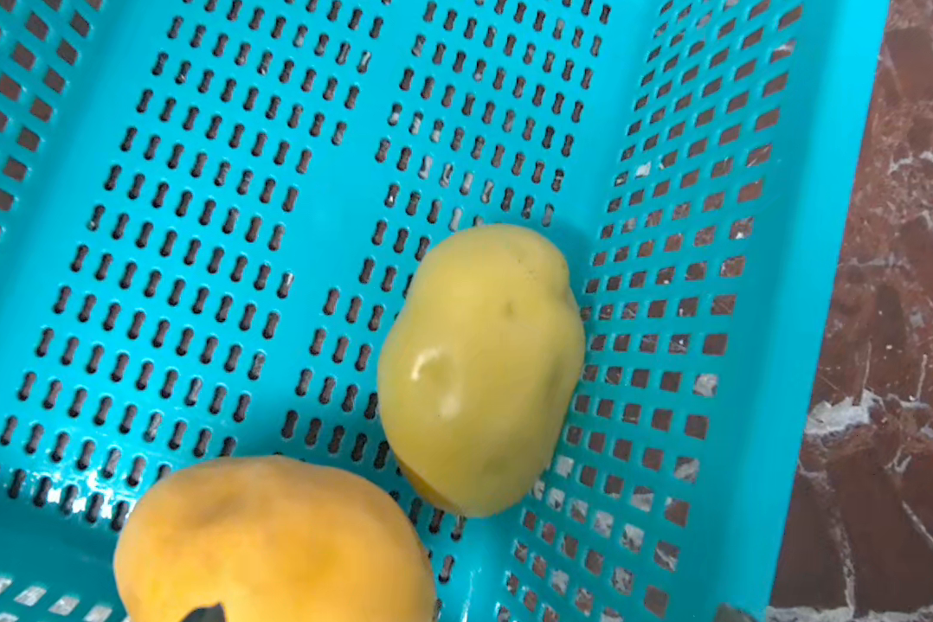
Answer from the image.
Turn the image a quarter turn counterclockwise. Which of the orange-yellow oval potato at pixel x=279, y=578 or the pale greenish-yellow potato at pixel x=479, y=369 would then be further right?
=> the orange-yellow oval potato
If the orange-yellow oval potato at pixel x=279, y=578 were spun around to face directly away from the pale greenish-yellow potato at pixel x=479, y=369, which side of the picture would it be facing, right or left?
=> left
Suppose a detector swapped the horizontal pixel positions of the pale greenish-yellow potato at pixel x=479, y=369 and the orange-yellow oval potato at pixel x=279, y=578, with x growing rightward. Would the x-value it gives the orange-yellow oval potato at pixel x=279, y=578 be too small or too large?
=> too large
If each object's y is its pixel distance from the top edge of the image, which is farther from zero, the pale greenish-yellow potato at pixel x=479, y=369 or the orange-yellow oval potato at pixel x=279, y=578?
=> the orange-yellow oval potato
